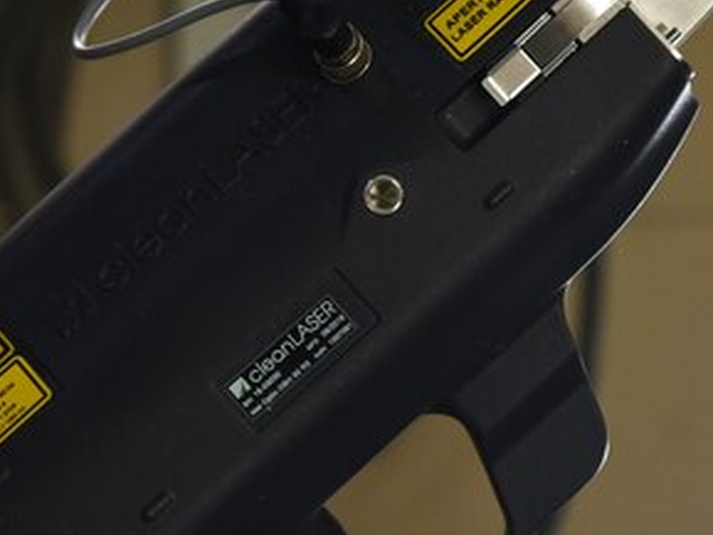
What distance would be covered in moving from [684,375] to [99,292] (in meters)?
1.13

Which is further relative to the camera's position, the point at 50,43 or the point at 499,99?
the point at 50,43

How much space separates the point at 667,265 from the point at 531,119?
1.08 metres

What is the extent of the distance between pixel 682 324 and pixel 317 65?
110cm

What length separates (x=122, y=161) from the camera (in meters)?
0.71

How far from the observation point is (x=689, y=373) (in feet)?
5.76

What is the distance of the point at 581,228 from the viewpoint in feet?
2.30

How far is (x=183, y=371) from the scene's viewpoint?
0.68m

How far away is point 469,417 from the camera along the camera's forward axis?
2.38 ft

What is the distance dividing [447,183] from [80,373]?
0.14 m

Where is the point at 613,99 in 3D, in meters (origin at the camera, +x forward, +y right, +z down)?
(0.70, 0.09, -0.06)

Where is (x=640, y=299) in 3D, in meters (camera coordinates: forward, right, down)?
(1.75, 0.25, 0.03)

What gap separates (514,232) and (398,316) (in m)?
0.05

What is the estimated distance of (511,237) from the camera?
689mm

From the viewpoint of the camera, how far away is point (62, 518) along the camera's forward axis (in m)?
0.67

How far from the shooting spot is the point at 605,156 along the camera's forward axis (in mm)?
696

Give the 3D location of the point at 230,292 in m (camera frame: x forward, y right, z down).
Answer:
(0.68, -0.04, 0.01)

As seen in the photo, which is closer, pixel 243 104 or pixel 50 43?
pixel 243 104

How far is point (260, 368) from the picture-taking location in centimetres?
68

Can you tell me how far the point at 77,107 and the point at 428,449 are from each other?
16.7 inches

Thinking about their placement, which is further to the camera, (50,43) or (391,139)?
(50,43)
